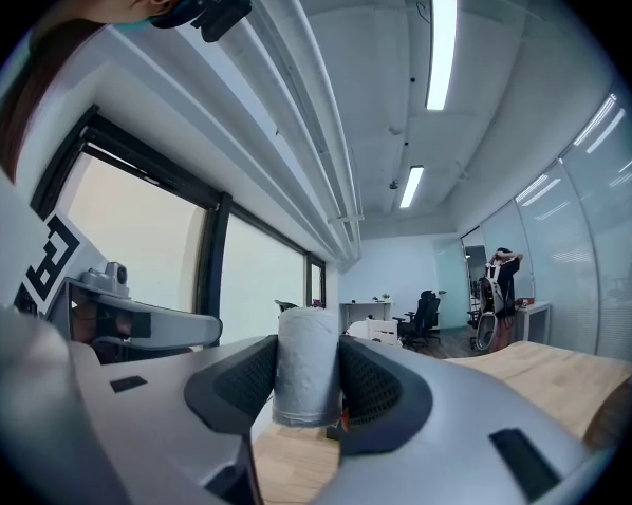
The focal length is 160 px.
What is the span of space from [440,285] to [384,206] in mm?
2392

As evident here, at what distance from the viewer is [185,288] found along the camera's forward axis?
701mm

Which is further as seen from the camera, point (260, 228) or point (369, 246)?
point (369, 246)

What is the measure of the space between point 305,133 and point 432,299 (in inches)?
131.05

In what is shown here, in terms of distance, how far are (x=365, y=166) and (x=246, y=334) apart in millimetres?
3049

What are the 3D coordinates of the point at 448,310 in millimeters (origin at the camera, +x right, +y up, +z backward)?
(3165, -1352, -3014)

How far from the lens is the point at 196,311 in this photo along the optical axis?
707 mm

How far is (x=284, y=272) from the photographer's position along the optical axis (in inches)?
70.23

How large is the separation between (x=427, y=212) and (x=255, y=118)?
4.56 metres

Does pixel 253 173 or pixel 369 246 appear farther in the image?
pixel 369 246

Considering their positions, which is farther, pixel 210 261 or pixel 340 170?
pixel 340 170

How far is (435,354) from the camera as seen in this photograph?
6.683 feet

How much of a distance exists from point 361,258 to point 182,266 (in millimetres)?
3726

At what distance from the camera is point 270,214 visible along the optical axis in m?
1.28

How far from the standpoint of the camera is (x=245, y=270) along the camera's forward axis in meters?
1.19

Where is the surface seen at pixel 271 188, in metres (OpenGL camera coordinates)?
(-0.316, 0.455, -1.051)

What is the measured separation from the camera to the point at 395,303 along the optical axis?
338.4 centimetres

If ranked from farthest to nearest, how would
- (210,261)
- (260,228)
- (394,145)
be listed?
(394,145) > (260,228) > (210,261)

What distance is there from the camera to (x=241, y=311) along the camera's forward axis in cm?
108.1

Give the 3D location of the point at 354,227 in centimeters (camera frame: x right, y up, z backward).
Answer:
(52.7, 33.9, -211.5)

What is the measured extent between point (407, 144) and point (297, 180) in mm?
2293

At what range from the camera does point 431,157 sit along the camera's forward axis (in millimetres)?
2319

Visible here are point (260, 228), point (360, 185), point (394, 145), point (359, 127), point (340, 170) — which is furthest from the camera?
point (360, 185)
